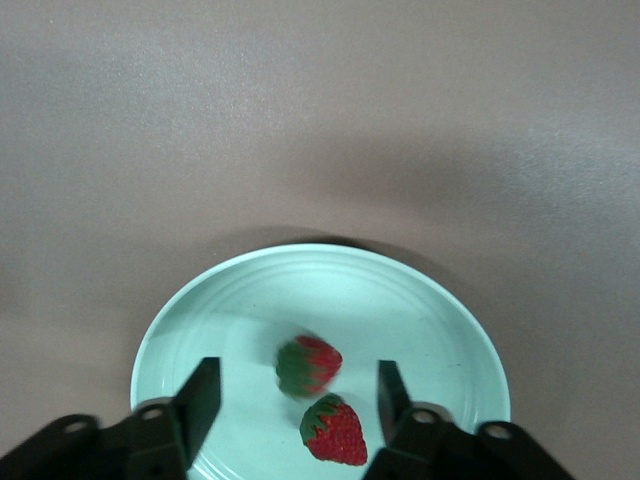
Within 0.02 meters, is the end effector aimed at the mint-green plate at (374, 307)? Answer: No.
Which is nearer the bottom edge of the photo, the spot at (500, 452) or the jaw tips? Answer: The spot at (500, 452).
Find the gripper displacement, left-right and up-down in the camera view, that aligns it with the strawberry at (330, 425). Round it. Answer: Right: 0.01 meters, then down: 0.04 meters.
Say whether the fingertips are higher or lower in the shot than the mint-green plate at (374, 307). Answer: Lower.
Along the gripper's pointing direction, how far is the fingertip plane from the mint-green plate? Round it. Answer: ~0.04 meters.
